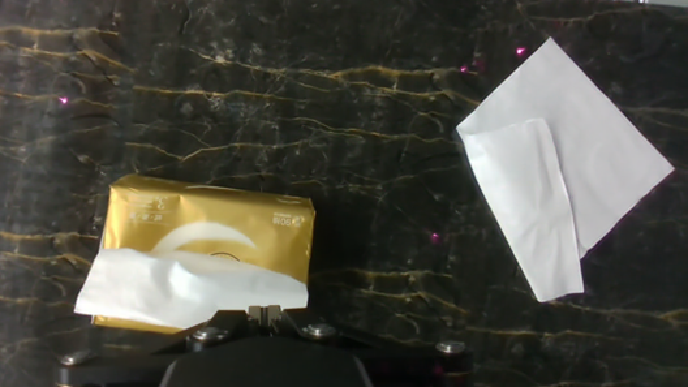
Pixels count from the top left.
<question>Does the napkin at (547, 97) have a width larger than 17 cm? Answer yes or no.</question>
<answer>No</answer>
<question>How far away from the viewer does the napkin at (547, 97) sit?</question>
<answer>0.42 m, roughly.</answer>
